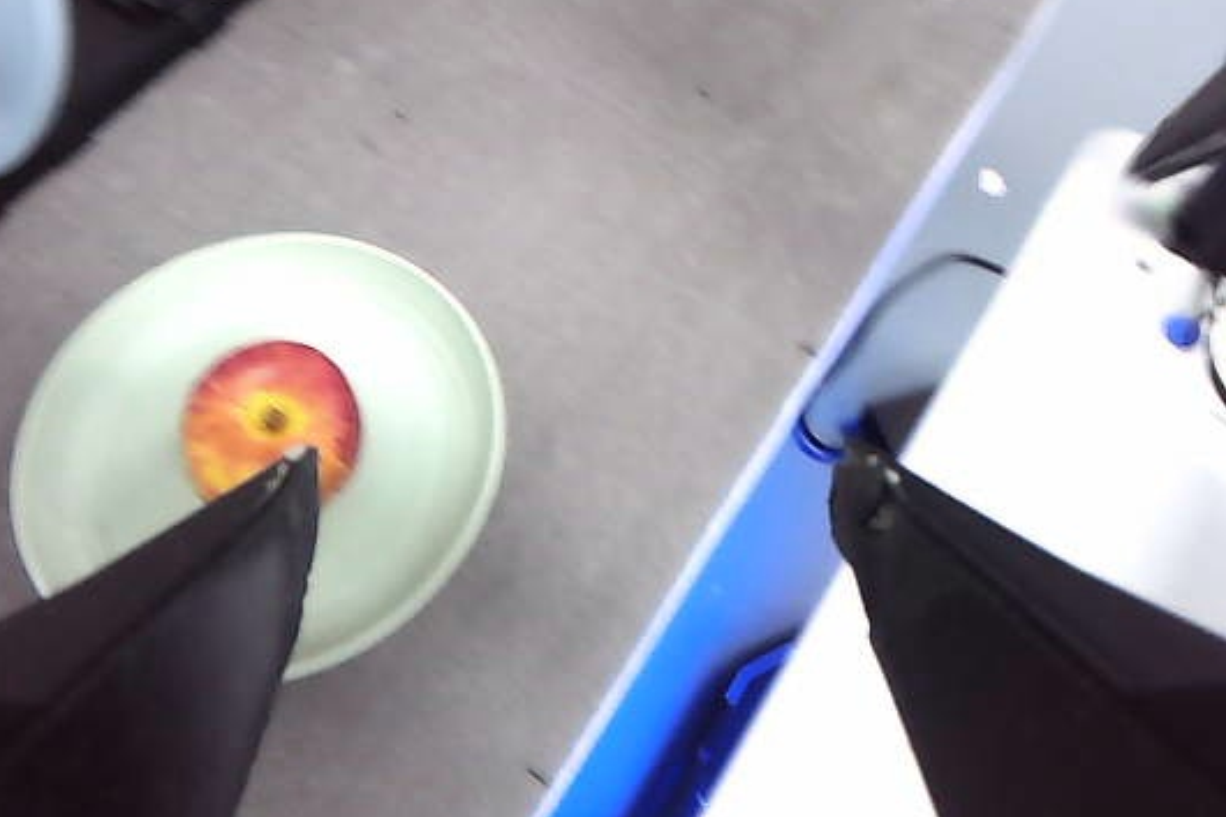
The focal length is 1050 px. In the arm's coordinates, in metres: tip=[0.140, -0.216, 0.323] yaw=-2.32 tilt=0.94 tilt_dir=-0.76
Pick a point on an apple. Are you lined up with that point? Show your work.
Apple: pixel (271, 399)
Where the gripper would land if lowered straight down: (572, 805)
Offset right in the picture ≈ -0.126 m
Offset up in the picture ≈ 0.147 m
Picture right, in the arm's axes = (cos(yaw), sin(yaw)) = (cos(-2.32), sin(-2.32)) = (-0.681, -0.732)
Picture up, in the arm's axes = (-sin(yaw), cos(yaw)) = (0.732, -0.681)
Move = offset right × picture right + offset up × picture up = -0.126 × (-0.681, -0.732) + 0.147 × (0.732, -0.681) = (0.193, -0.008) m
Target = tip + move = (0.140, -0.216) + (0.193, -0.008) = (0.333, -0.224) m
Length of the move = √(0.193² + (-0.008)²) = 0.193 m
Lined up (within 0.02 m)? 0.193 ≥ 0.02, so no
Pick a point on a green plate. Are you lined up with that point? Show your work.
Green plate: pixel (102, 480)
Where the gripper would land if lowered straight down: (572, 805)
Offset right in the picture ≈ -0.204 m
Offset up in the picture ≈ 0.127 m
Picture right, in the arm's axes = (cos(yaw), sin(yaw)) = (cos(-2.32), sin(-2.32)) = (-0.681, -0.732)
Picture up, in the arm's axes = (-sin(yaw), cos(yaw)) = (0.732, -0.681)
Move = offset right × picture right + offset up × picture up = -0.204 × (-0.681, -0.732) + 0.127 × (0.732, -0.681) = (0.232, 0.063) m
Target = tip + move = (0.140, -0.216) + (0.232, 0.063) = (0.372, -0.153) m
Length of the move = √(0.232² + 0.063²) = 0.240 m
Lined up (within 0.02 m)? 0.240 ≥ 0.02, so no
